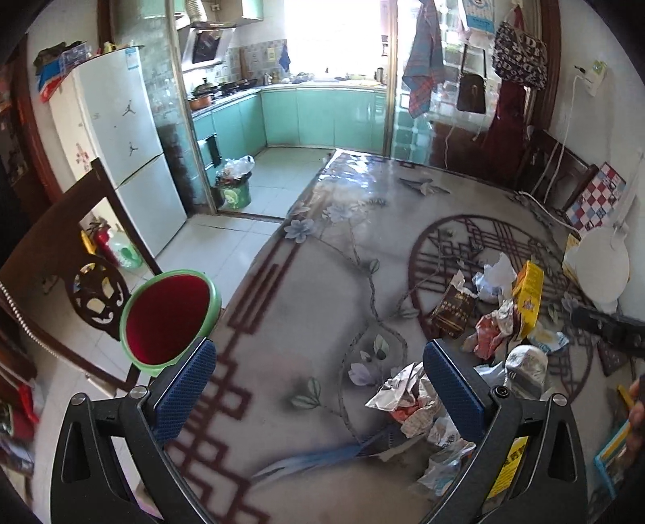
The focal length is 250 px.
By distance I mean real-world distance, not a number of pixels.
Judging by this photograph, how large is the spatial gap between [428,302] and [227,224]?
1527mm

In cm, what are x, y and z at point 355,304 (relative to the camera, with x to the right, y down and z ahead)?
(4.9, 5.1, 31.8)

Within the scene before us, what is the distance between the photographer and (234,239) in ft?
4.892

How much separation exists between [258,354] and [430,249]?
312mm

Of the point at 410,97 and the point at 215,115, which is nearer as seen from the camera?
the point at 410,97

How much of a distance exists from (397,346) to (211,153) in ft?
7.148

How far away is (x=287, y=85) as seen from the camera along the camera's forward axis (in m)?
2.092

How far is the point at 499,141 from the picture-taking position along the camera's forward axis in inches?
31.17

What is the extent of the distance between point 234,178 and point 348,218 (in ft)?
4.972

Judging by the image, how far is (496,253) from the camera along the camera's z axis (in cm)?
38.1

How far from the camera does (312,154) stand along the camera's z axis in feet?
7.514

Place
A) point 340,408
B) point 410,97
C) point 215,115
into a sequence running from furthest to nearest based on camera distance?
point 215,115, point 410,97, point 340,408

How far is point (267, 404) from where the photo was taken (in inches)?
9.17

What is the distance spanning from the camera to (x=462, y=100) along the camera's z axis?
0.745 meters

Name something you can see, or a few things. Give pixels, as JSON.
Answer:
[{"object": "white fridge", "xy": [121, 133]}, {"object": "wooden chair", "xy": [53, 250]}]

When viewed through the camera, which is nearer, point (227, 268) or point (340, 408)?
point (340, 408)

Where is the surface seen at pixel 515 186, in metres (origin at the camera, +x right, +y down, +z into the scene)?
(0.913, -0.363, 0.832)

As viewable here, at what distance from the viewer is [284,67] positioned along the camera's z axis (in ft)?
7.537
